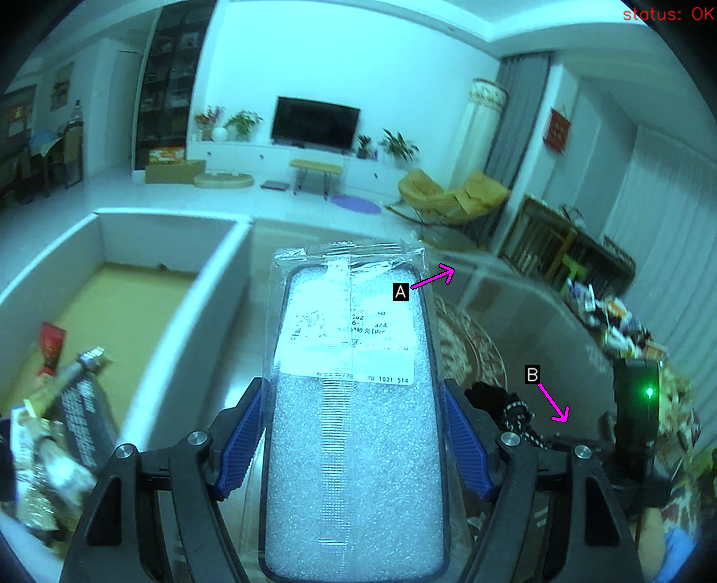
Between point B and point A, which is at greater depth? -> That's point A.
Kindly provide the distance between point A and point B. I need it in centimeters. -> Just about 41.7 cm.
